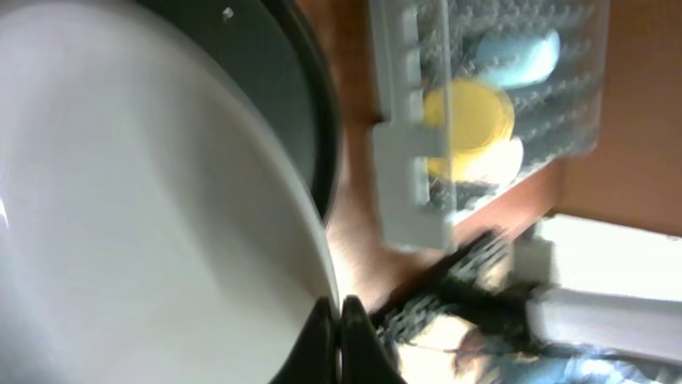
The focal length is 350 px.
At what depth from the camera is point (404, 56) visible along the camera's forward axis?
35.1 centimetres

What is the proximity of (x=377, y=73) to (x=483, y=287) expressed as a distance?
343mm

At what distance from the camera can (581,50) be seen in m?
0.632

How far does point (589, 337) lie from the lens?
0.393m

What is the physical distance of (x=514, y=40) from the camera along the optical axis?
45.1 cm

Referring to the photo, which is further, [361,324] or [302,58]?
[302,58]

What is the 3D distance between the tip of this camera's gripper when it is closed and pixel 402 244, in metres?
0.352

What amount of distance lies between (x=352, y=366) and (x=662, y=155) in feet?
3.003

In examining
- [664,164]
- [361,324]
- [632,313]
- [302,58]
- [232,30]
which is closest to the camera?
[361,324]

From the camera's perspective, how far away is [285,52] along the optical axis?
0.324 metres

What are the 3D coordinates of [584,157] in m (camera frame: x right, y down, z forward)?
(0.570, -0.084, 0.807)

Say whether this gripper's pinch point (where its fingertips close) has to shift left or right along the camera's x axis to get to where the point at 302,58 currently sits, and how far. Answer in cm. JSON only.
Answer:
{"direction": "left", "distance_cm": 3.8}

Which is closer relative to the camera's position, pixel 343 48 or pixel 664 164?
pixel 343 48

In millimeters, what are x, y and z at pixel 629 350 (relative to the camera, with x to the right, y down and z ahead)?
(308, 169, 368)

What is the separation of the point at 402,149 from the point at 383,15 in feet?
0.459

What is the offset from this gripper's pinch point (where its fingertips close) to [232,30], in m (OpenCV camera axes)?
(-0.092, -0.171, 0.196)

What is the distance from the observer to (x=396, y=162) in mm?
400

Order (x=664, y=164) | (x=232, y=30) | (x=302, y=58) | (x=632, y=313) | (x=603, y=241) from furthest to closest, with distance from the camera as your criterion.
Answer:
1. (x=603, y=241)
2. (x=664, y=164)
3. (x=632, y=313)
4. (x=302, y=58)
5. (x=232, y=30)

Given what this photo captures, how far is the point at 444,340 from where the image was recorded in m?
0.579

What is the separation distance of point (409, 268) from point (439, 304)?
82mm

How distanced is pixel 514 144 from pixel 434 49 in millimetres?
182

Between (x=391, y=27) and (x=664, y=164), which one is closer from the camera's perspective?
(x=391, y=27)

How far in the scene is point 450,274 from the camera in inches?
21.58

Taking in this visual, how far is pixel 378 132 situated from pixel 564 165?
2.202 feet

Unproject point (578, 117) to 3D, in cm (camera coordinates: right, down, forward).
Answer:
(44.8, -14.2, 65.1)

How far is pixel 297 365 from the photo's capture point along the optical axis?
0.062 metres

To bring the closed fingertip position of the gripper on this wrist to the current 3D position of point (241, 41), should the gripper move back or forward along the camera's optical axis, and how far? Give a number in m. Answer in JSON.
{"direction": "forward", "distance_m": 0.202}
